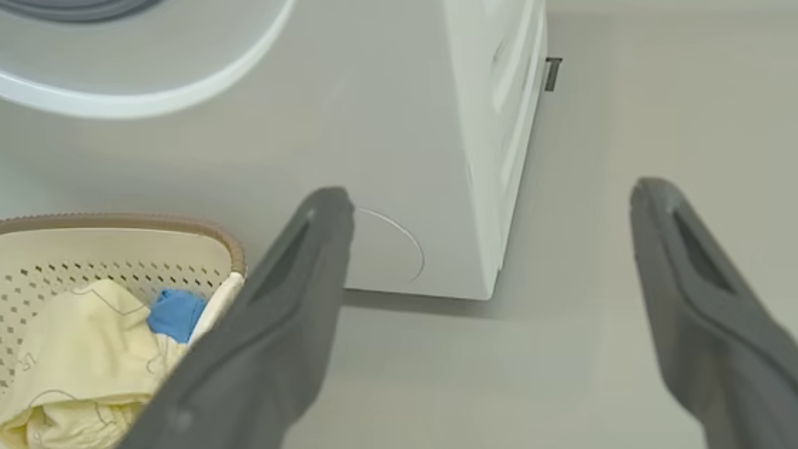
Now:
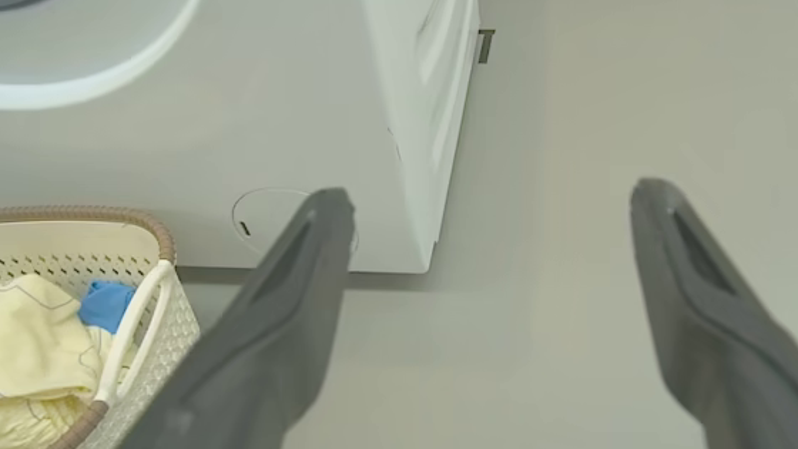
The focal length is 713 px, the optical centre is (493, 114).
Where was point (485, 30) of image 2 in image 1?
[552, 58]
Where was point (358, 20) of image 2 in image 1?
[440, 44]
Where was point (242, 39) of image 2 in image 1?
[325, 58]
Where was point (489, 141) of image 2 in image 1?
[554, 170]
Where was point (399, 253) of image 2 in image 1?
[464, 278]
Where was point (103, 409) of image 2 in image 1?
hidden
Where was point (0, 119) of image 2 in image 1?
[86, 126]
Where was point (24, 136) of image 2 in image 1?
[108, 144]
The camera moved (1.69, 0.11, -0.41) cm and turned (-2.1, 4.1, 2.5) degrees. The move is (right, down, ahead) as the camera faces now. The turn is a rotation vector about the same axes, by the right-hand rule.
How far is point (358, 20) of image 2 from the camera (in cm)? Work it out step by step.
Match in image 1: (440, 44)
Lens distortion: small
With the camera's turn undone = (440, 44) rotated by (2.1, -4.1, -2.5) degrees = (384, 20)
Parallax in x = 384 − 358 = 26 px
Pixels from centre = 384 − 493 = -109 px
Depth = (focal length × move right − pixels from centre × move ahead) ÷ parallax = (713 × 1.69 − (-109) × (-0.41)) ÷ 26 = (1204.97 − 44.69) ÷ 26 = 1160.28 ÷ 26 = 44.6 cm
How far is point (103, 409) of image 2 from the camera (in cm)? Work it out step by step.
Match in image 1: hidden, so can't triangulate
Depth by eye ≈ 41.8 cm
